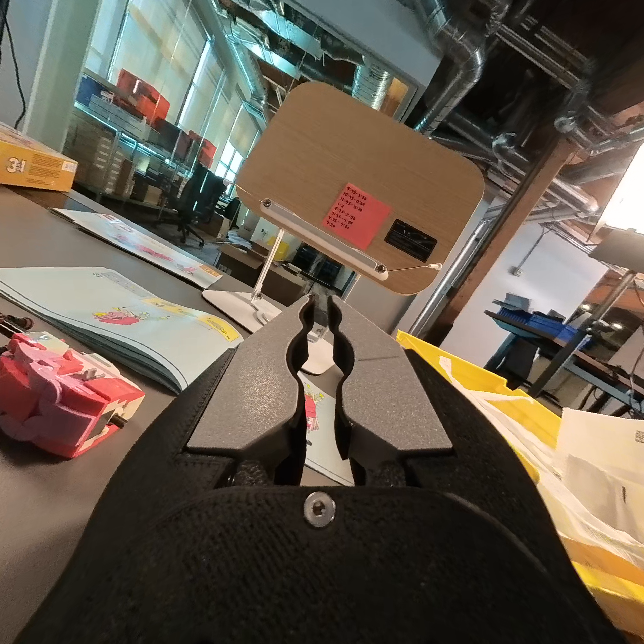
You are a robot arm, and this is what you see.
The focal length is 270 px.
> How far apart, point to point, are the spot at pixel [13, 513] and the spot at pixel [393, 344]?
(A) 0.09 metres
(B) 0.17 metres
(B) 0.17 metres
> Camera-wise, the spot at pixel [545, 248] or the spot at pixel [501, 304], which is closer?
(A) the spot at pixel [501, 304]
(B) the spot at pixel [545, 248]
(A) the spot at pixel [501, 304]
> Of the two, the spot at pixel [13, 513] and the spot at pixel [636, 121], which one is farther back?
(A) the spot at pixel [636, 121]
(B) the spot at pixel [13, 513]
(A) the spot at pixel [636, 121]
> How far from the camera would you say the spot at pixel [215, 615] is?
(A) 0.02 metres
(B) 0.06 metres
(C) 0.04 metres
(D) 0.11 metres
(C) 0.04 metres
